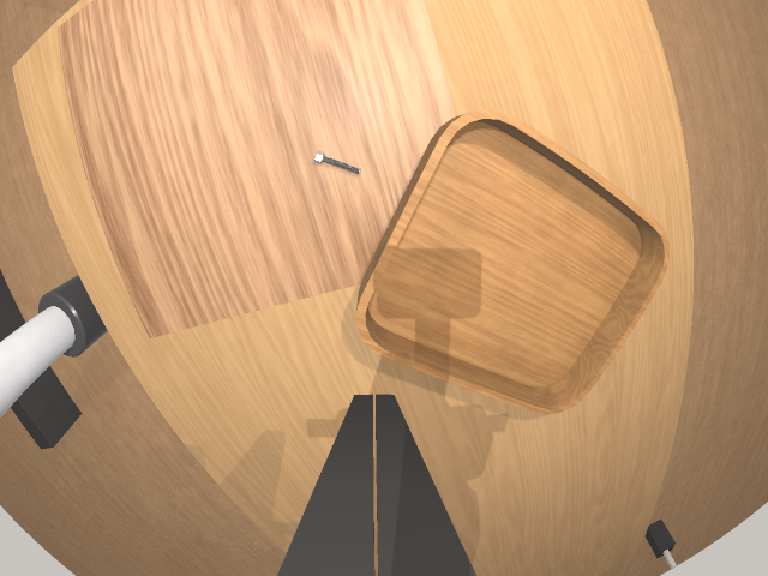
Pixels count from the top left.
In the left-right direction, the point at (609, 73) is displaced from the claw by nine inches right.
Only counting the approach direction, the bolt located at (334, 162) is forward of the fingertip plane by eight inches.
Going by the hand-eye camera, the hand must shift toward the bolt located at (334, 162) up.
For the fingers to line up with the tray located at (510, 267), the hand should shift five inches right.
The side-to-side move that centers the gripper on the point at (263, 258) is four inches left.
